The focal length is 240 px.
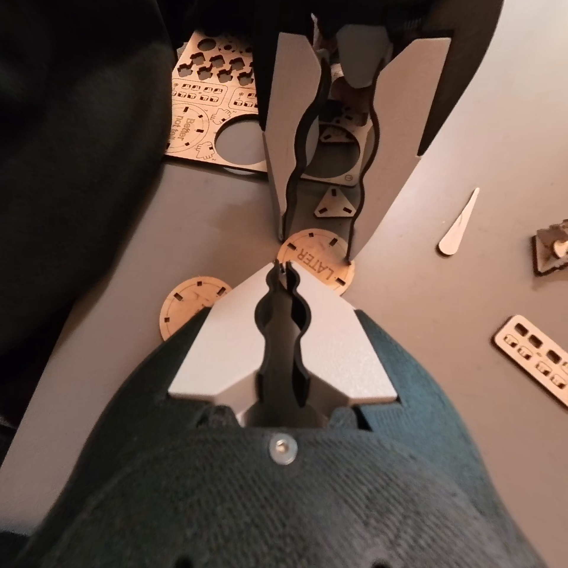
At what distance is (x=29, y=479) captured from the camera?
132 millimetres

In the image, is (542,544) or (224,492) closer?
(224,492)

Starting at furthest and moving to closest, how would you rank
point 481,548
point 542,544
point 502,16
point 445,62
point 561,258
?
1. point 502,16
2. point 561,258
3. point 542,544
4. point 445,62
5. point 481,548

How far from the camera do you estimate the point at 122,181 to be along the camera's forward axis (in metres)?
0.163

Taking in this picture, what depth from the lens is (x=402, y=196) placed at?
175mm

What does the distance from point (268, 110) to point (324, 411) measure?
14.3 centimetres

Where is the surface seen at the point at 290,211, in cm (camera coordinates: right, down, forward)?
(0.4, -4.7, 15.2)

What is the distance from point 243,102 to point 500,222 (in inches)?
8.64

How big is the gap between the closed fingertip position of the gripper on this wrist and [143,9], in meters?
0.224

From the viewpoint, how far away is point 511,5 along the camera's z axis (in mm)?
228

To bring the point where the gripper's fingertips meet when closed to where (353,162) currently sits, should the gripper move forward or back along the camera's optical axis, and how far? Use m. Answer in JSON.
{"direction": "forward", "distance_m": 0.031}

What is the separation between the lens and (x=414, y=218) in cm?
16.9

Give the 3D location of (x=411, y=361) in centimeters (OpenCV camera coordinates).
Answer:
(3.9, 2.4, 7.4)

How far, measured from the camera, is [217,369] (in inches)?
2.78

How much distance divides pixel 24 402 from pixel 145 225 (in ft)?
0.447

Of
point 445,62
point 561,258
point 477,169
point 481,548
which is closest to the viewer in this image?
point 481,548

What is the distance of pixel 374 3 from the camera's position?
0.094 meters

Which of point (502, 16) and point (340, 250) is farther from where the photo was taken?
point (502, 16)

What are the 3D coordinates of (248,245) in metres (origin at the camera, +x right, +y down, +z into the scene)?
(-0.025, -0.027, 0.168)

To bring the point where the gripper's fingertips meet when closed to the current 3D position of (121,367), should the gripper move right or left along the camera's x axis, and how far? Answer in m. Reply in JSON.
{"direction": "left", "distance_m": 0.101}

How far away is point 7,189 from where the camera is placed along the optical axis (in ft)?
0.398

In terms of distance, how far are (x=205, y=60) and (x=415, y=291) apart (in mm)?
269

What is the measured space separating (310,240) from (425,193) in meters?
0.093

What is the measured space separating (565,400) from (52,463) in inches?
11.32

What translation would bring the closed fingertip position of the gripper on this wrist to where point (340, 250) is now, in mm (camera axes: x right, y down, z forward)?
(39, -9, 10)

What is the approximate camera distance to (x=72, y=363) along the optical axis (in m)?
0.149

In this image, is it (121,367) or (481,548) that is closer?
(481,548)
